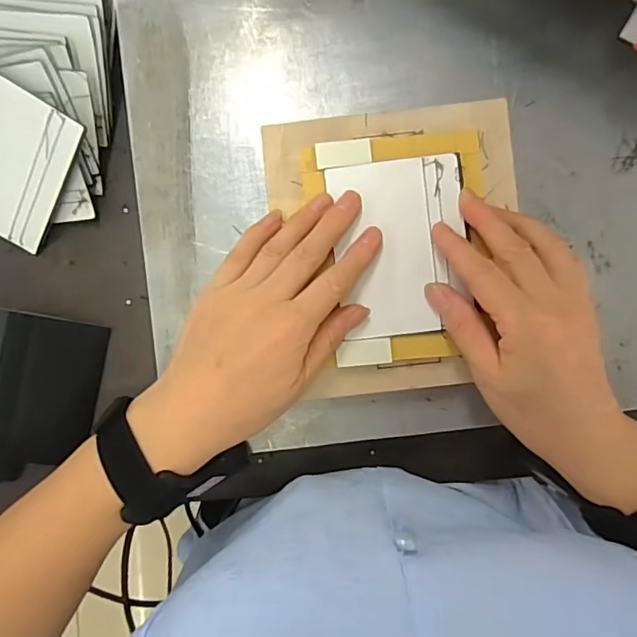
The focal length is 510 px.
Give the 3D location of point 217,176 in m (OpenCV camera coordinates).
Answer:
(-0.069, -0.097, 0.350)

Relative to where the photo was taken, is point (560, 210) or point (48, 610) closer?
point (48, 610)

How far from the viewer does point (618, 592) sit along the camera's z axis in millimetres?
226

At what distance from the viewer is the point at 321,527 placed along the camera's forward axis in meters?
0.258

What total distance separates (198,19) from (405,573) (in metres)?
0.361

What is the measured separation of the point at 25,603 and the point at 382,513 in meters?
0.192

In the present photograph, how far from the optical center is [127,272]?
38.2 cm

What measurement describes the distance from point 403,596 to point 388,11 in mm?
353

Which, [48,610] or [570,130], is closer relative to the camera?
[48,610]

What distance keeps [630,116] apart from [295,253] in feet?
0.819

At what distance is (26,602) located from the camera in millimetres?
266

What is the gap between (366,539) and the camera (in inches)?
9.85

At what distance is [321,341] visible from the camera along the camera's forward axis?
0.982 ft

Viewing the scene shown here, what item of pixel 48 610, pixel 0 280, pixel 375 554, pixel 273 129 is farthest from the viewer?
pixel 0 280

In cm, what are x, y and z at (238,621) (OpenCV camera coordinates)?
(-3.4, 12.7, 21.5)

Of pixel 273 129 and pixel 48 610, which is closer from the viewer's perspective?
pixel 48 610

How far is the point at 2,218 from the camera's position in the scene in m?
0.370

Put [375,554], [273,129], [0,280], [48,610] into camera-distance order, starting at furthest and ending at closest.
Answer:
[0,280] > [273,129] > [48,610] > [375,554]

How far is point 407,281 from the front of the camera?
0.319 metres

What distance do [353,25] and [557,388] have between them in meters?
0.269

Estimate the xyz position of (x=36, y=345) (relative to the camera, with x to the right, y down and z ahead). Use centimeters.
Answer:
(-19.9, 1.9, 36.0)

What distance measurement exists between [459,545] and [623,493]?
0.094 metres

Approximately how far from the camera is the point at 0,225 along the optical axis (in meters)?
0.373
